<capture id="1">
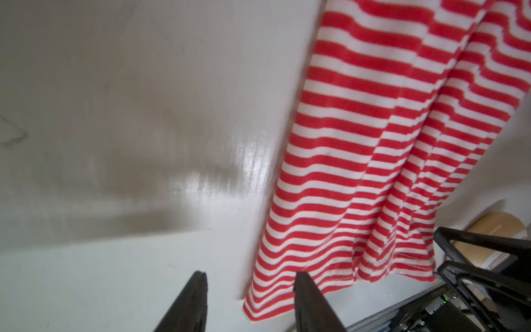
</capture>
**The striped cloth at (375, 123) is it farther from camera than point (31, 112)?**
Yep.

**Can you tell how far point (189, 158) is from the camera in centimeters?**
Approx. 9 centimetres.

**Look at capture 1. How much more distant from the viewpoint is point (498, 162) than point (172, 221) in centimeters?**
Approx. 14 centimetres.

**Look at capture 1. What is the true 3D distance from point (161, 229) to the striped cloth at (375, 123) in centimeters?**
Approx. 12 centimetres.

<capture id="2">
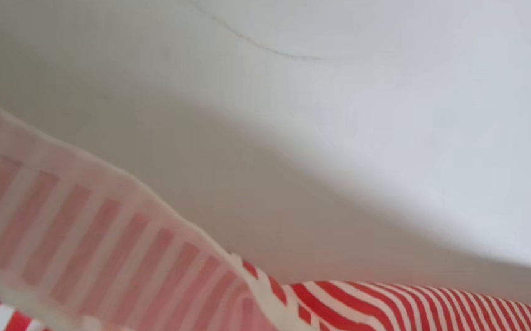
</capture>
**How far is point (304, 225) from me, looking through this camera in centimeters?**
Approx. 18 centimetres.

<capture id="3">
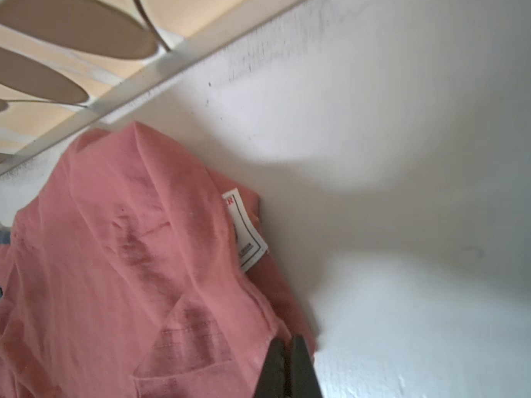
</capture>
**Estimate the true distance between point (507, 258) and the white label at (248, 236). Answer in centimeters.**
Approx. 11 centimetres.

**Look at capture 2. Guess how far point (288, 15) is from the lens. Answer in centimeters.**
Approx. 18 centimetres.

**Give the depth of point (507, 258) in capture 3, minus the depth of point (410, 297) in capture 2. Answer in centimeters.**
-10 centimetres.

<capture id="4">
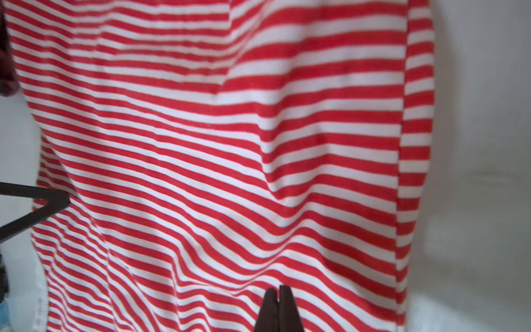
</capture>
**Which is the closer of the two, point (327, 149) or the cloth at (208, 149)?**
Point (327, 149).

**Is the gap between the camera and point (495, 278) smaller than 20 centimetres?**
Yep.

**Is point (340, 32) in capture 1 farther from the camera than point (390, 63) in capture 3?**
Nope.

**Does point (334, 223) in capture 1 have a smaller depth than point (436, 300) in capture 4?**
Nope.

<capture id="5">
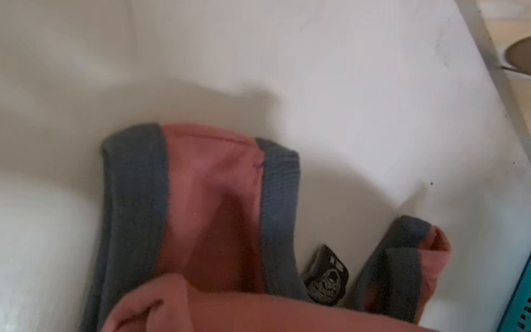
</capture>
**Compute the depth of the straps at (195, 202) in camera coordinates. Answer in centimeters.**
Approx. 13 centimetres.

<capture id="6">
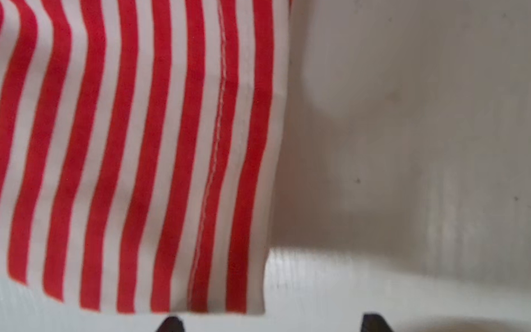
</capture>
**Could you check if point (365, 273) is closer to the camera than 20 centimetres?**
Yep.

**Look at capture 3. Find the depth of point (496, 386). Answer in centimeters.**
Approx. 9 centimetres.

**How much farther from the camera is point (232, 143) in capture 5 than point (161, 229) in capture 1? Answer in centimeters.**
3 centimetres.

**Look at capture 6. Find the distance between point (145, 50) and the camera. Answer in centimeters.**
Approx. 10 centimetres.

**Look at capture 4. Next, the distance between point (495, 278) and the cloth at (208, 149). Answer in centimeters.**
Approx. 14 centimetres.

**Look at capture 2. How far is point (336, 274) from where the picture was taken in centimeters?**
Approx. 18 centimetres.

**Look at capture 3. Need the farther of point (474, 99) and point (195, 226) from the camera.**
Point (195, 226).

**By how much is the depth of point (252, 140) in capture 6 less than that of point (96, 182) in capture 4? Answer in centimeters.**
9 centimetres.

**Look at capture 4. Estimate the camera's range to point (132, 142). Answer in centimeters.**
Approx. 17 centimetres.

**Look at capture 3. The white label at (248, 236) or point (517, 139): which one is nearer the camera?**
Point (517, 139).

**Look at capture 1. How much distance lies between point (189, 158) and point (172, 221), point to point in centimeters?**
Approx. 3 centimetres.

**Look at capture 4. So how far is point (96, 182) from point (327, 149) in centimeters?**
Approx. 19 centimetres.

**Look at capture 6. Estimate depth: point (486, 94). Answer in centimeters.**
Approx. 9 centimetres.

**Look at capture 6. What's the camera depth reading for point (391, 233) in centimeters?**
Approx. 11 centimetres.

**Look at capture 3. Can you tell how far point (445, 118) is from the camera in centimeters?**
Approx. 10 centimetres.

